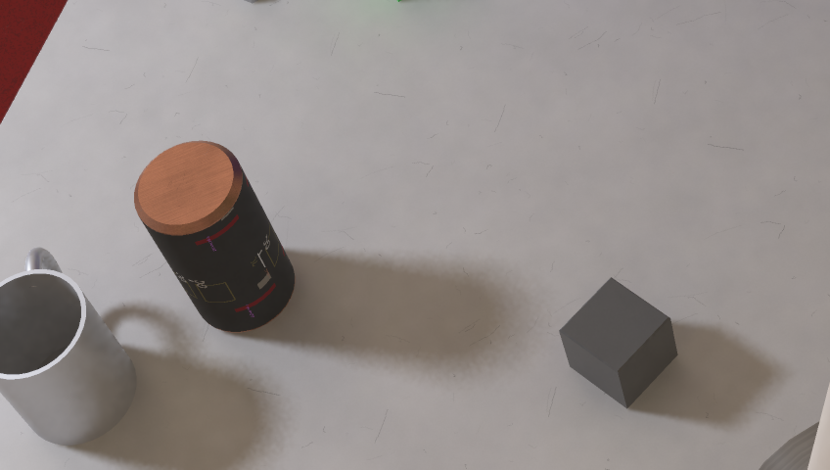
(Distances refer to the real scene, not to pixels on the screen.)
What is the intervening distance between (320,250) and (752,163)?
0.277 m

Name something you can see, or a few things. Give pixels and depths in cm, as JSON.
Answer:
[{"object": "can", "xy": [214, 235], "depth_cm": 103.7}, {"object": "block", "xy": [619, 342], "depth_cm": 101.3}]

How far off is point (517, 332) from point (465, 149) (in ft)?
0.473

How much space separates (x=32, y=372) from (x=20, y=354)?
0.086 meters

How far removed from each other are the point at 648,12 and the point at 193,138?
318mm

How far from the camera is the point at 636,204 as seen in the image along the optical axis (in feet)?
3.658

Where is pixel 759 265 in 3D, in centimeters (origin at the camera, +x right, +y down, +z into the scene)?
(20.5, 1.8, 107.2)

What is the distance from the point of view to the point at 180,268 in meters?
1.068

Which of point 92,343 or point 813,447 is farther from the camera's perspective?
point 92,343

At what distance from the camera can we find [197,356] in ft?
3.689

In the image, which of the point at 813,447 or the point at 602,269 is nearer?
the point at 813,447

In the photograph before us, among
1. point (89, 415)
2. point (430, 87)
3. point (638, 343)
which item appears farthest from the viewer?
point (430, 87)

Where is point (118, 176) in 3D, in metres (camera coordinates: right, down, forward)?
(-0.201, -0.039, 1.217)

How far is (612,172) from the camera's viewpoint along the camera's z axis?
1.131 metres

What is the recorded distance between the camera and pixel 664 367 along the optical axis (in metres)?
1.046

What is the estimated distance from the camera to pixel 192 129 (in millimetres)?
1226

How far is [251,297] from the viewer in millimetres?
1094

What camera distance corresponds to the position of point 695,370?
3.425 ft
